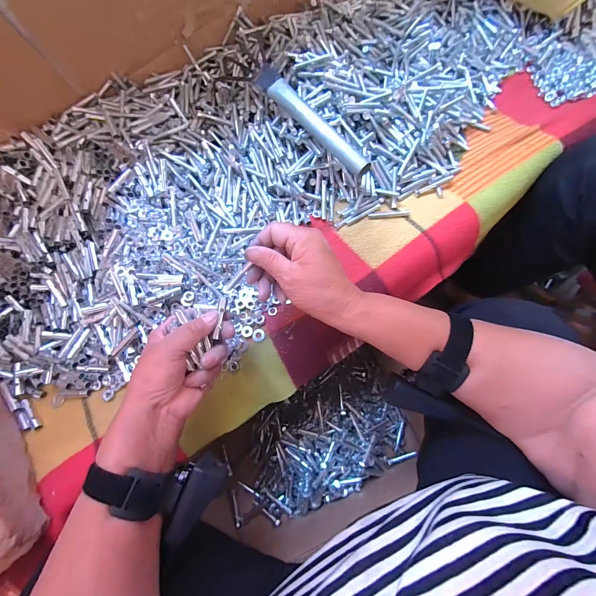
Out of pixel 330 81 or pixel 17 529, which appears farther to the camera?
pixel 330 81

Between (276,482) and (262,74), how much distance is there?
66.4 centimetres

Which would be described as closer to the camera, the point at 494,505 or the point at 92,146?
the point at 494,505

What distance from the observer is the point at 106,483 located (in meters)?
0.239

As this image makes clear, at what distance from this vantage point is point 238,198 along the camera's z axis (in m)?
0.432

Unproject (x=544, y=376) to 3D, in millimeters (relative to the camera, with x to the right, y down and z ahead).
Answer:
(207, 66, 243)

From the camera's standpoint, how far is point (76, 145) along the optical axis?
1.430 ft

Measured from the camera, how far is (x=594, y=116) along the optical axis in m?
0.469

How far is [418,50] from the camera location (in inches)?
19.32

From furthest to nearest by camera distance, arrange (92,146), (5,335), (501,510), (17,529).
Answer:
(92,146) → (5,335) → (17,529) → (501,510)

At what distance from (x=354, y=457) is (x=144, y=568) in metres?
0.348

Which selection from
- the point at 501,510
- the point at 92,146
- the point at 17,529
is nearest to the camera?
the point at 501,510

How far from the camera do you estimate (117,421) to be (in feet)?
0.842

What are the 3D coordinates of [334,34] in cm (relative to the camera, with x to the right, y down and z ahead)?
(5.8, -42.4, 46.6)

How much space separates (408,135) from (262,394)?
0.428 meters

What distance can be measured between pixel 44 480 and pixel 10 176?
1.371 ft

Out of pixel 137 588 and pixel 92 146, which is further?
pixel 92 146

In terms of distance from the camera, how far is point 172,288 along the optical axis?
39.0cm

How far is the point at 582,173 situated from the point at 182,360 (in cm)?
57.2

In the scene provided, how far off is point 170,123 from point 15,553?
549 millimetres

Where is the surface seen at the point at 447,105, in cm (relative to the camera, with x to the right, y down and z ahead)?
(23.1, -29.7, 44.6)

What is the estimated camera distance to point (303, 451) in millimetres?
498

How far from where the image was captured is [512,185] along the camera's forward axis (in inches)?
17.15
